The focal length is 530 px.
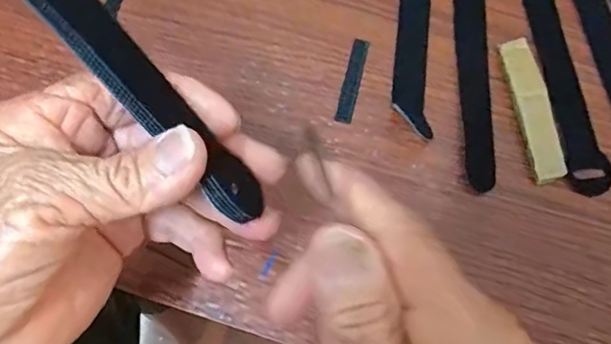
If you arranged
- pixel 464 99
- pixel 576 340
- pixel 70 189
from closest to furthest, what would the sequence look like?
pixel 70 189, pixel 576 340, pixel 464 99

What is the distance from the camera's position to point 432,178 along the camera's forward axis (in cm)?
29.8

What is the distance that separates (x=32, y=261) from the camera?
159 millimetres

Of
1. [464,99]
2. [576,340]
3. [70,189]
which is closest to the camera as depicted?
[70,189]

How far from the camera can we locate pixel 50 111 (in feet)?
0.586

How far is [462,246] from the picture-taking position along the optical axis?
0.941 ft

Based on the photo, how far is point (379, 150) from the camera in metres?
0.304

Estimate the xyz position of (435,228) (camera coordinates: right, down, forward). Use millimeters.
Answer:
(72, 31, 290)

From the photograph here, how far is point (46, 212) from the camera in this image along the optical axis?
0.525ft

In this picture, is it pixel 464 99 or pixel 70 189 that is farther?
pixel 464 99

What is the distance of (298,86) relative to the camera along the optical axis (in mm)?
313

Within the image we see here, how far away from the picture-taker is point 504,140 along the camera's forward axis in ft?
0.988

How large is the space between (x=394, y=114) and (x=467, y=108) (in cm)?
4.3

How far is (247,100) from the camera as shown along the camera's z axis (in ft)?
1.008

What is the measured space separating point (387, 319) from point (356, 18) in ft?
0.731

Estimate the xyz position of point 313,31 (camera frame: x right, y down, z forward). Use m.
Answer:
(0.005, -0.086, 0.323)

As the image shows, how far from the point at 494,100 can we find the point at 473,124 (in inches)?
0.78

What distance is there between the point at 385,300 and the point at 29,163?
0.385 feet

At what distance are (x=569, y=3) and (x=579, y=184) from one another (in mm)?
118

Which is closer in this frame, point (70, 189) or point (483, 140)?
point (70, 189)

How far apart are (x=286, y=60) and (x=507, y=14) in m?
0.140

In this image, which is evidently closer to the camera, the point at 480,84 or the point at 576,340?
the point at 576,340

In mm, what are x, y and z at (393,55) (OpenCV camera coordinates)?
(53, -70, 317)
